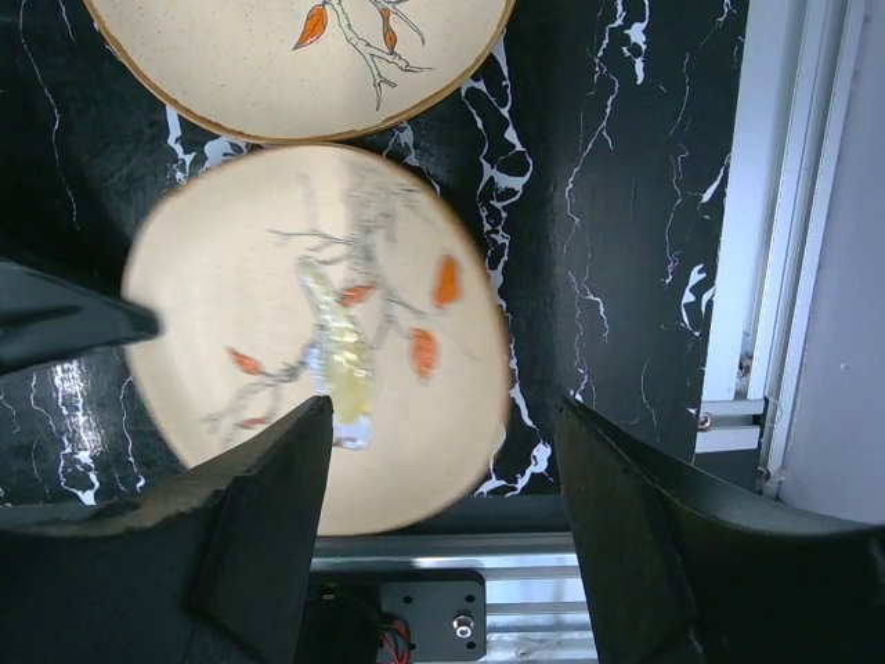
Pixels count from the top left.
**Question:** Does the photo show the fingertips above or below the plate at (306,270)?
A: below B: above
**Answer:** A

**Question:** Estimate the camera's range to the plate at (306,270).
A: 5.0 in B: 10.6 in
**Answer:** B

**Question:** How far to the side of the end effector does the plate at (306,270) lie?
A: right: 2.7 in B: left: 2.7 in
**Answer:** B

